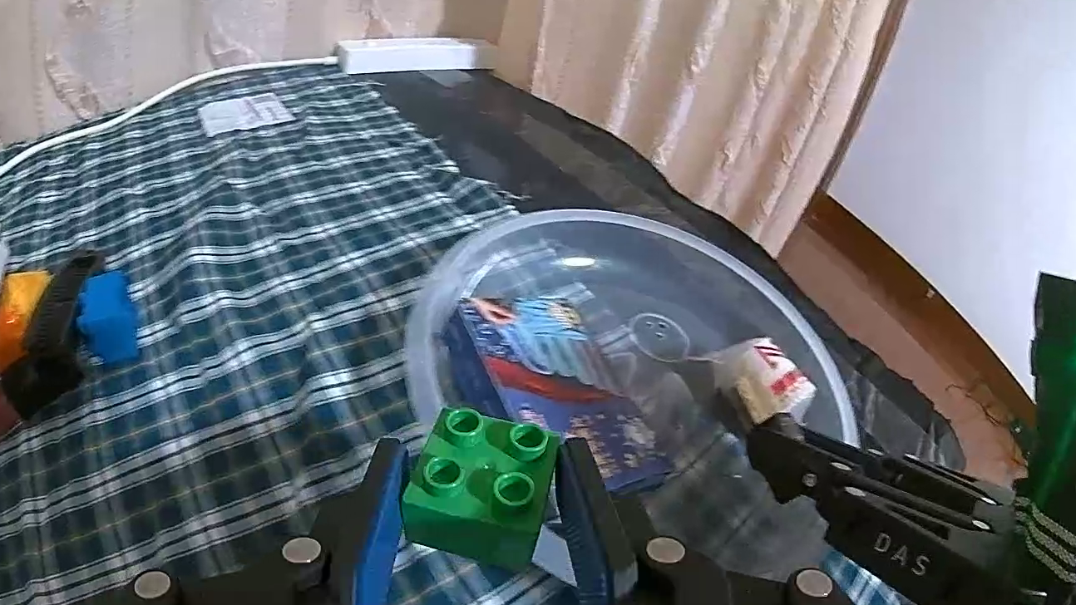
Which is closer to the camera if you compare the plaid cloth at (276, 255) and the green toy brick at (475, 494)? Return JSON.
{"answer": "green toy brick"}

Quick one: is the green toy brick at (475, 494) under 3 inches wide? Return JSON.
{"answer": true}

